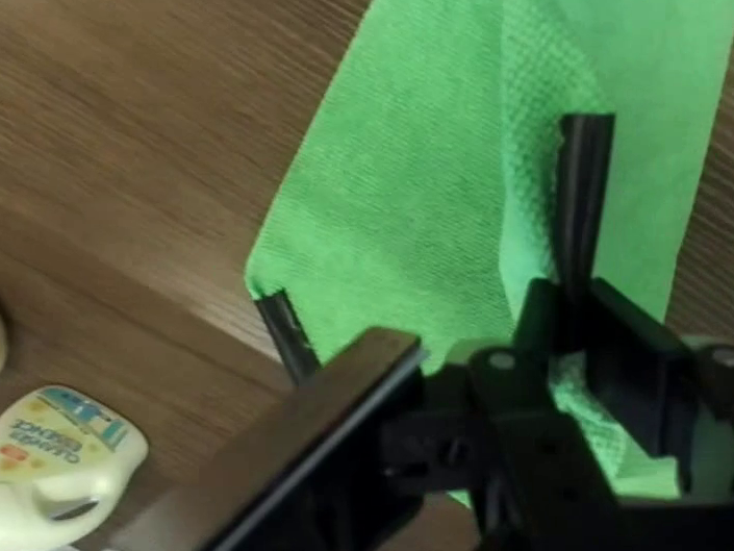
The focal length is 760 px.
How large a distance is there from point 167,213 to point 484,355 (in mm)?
220

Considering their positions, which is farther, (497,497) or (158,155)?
(158,155)

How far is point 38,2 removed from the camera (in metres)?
0.299

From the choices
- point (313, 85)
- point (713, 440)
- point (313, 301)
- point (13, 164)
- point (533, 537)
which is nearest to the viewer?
point (533, 537)

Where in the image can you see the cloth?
(398,194)

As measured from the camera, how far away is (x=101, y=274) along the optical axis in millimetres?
340

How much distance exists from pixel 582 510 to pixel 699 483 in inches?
1.29

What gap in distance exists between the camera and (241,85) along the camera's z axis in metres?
0.292

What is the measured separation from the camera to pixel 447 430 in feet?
0.379

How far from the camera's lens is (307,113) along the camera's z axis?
290 mm

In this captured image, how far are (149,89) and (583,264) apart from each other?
208 mm

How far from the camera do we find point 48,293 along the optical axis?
0.350 meters

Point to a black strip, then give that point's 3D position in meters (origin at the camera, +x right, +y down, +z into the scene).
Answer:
(583, 182), at (0.043, -0.018, 0.147)

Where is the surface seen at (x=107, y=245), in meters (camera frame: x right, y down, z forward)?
(-0.107, -0.013, 0.333)

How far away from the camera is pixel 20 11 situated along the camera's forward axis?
30.2 centimetres

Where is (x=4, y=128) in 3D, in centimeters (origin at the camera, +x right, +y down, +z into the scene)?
(-14.4, -5.9, 32.3)

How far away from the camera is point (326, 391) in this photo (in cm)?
11.6

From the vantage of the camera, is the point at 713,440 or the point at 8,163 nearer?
the point at 713,440

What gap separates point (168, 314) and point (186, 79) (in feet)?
0.335
